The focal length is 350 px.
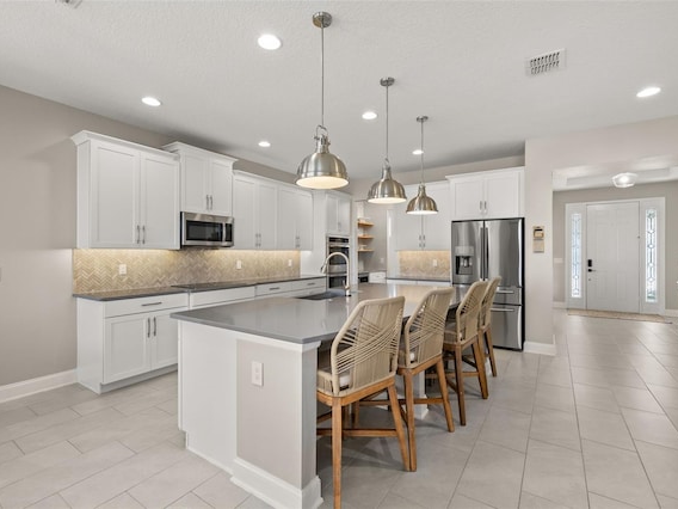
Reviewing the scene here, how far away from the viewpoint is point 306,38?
2.41m

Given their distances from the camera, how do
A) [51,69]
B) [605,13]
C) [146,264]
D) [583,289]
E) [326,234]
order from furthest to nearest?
[583,289]
[326,234]
[146,264]
[51,69]
[605,13]

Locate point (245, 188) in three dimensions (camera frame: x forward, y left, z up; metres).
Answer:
(5.03, 1.34, 0.95)

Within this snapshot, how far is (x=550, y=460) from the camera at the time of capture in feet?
7.13

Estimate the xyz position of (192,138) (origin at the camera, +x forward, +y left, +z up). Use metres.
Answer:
(4.49, 1.86, 1.48)

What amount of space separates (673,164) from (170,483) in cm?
586

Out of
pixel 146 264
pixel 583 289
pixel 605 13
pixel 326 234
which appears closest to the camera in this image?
pixel 605 13

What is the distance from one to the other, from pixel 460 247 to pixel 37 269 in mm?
4995

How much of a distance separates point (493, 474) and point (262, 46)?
3.13 meters

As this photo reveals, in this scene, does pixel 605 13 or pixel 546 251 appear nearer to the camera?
pixel 605 13

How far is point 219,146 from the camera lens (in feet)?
15.9

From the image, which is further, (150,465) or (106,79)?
(106,79)

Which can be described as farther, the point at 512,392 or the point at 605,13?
the point at 512,392

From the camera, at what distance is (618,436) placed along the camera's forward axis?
246cm

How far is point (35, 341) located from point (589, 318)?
843 centimetres

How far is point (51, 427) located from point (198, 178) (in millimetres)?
2842

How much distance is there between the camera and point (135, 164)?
372cm

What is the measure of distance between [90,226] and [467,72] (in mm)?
3676

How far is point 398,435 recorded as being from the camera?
199cm

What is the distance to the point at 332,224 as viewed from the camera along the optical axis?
645cm

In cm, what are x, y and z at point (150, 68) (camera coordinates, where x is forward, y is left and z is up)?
(280, 149, 147)

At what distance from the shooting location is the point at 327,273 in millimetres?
6126

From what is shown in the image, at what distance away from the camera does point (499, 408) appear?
2.94 metres
